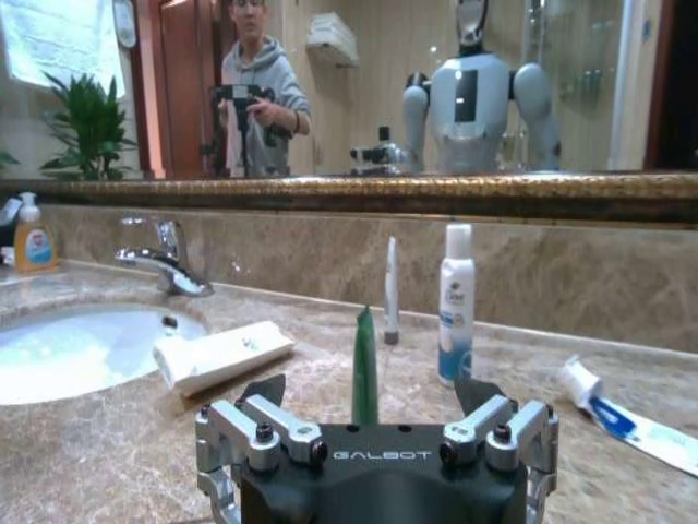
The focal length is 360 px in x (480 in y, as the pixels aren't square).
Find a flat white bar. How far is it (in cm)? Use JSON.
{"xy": [224, 355], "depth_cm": 41.2}
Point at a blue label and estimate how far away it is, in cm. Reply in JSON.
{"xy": [457, 302], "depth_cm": 39.3}
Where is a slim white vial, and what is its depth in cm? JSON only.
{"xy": [392, 292], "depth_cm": 50.2}
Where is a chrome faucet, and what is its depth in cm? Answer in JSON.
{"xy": [164, 255], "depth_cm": 70.5}
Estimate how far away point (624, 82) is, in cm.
170.8
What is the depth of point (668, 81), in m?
1.265
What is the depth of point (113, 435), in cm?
34.3
